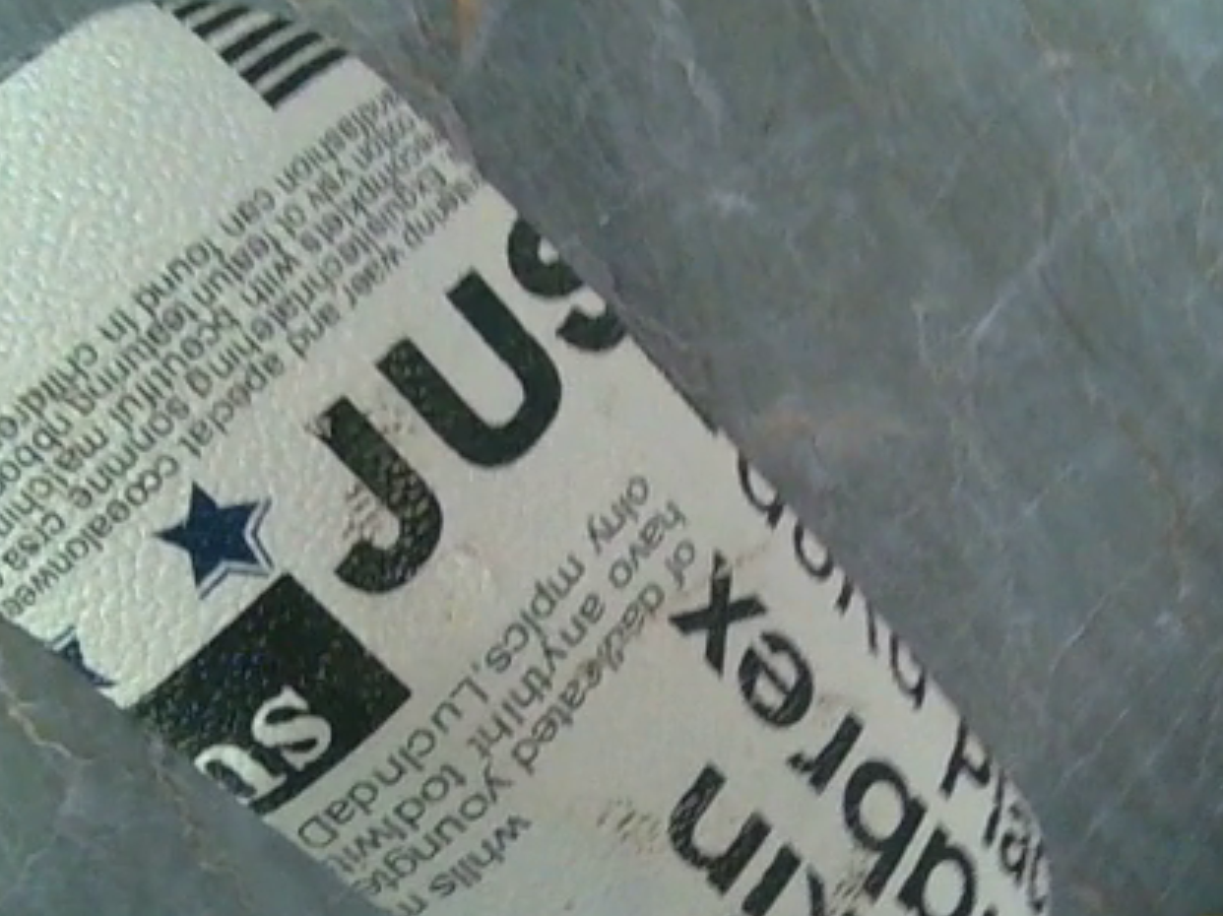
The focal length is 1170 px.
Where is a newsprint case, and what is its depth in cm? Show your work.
Pixel: (429, 583)
Opposite edges: (283, 832), (649, 357)
Size in the image = √((649 - 283)² + (832 - 357)²) = 600 px
Physical size ≈ 5.8 cm
Distance = focal length · physical size / size in the image = 1170 · 5.8 / 600 = 11.3 cm
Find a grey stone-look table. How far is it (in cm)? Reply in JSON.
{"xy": [1165, 199], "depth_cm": 16.8}
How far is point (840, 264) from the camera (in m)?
0.153
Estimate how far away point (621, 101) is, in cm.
14.0
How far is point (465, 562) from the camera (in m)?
0.105
